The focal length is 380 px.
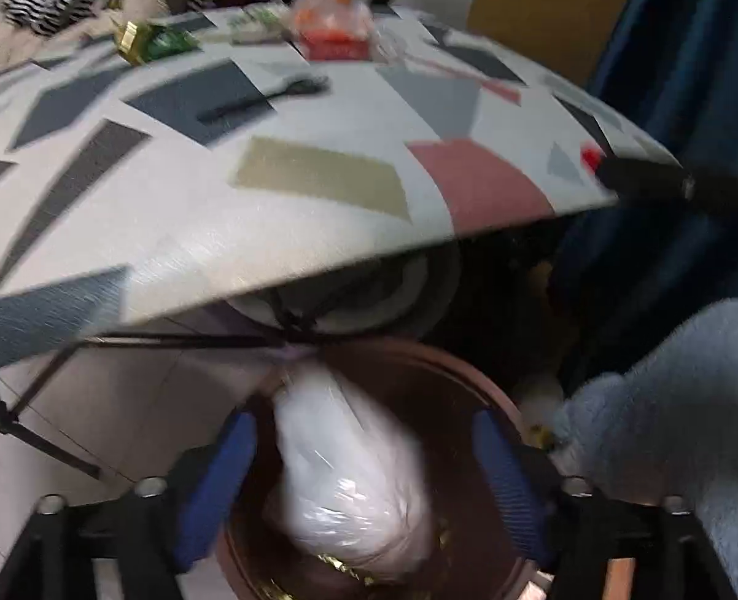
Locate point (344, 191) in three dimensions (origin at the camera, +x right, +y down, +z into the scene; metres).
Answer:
(-0.012, -0.052, 0.177)

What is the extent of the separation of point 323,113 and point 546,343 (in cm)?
69.1

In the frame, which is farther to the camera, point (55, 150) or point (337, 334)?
point (337, 334)

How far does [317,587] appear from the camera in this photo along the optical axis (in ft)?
0.981

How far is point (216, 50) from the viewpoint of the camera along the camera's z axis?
0.970 feet

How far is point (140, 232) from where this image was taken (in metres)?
0.142

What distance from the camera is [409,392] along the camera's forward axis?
1.154 feet

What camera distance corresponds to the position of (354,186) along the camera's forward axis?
0.594 ft

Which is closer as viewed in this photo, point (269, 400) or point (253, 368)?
point (269, 400)

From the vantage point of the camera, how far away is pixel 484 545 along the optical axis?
1.028ft

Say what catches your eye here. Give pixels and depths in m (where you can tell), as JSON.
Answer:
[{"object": "white plastic bag", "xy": [352, 475]}, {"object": "brown round bin", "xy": [493, 389], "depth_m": 0.302}]

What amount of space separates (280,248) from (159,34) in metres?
0.318

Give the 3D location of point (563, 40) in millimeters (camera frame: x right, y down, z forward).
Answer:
(402, -537, 563)

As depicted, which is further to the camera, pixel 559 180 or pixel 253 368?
pixel 253 368

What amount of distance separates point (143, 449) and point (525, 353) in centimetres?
73.5

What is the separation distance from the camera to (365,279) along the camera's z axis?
0.506 m

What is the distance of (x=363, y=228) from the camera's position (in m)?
0.169

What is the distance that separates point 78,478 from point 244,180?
0.616m
